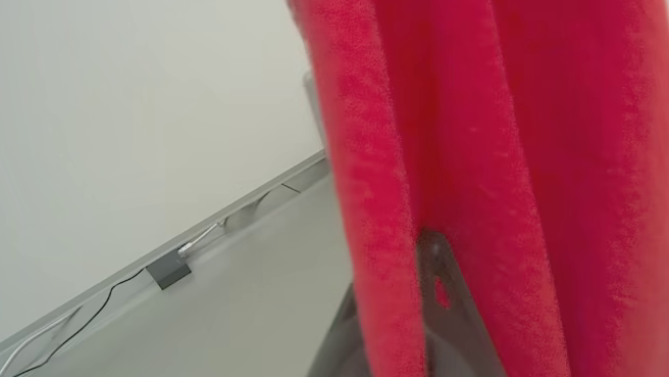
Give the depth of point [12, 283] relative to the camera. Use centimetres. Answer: 80.6 centimetres.
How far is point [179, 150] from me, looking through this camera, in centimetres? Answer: 87.0 centimetres.
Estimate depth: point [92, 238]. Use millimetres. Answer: 845 millimetres.
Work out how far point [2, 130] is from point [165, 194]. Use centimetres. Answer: 23.4 centimetres.
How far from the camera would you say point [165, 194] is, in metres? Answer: 0.883 metres.
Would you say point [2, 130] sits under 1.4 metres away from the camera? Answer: Yes.
